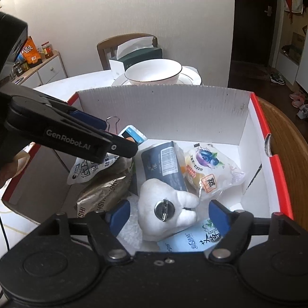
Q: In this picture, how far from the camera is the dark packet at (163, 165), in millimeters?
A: It's about 197 mm away.
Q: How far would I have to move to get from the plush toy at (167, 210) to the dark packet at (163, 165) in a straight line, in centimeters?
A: 6 cm
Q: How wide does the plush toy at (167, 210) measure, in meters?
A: Around 0.06 m across.
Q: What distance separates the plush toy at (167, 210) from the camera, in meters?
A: Maybe 0.15 m.
